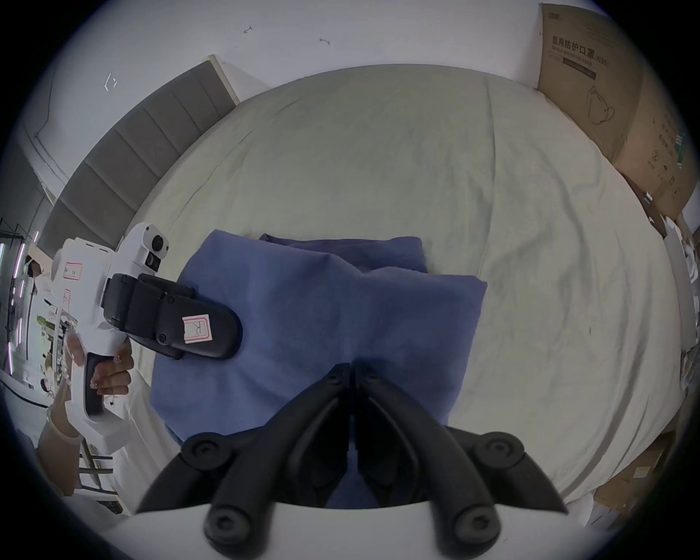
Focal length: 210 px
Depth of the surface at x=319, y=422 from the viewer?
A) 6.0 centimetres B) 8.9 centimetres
A
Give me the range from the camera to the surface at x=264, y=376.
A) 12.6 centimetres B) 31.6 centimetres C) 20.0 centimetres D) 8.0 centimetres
A
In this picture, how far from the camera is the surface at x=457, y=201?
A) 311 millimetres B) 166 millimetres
B
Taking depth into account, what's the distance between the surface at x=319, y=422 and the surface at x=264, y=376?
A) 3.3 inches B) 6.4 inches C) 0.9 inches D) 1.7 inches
A
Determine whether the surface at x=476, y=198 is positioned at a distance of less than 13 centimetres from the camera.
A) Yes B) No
B
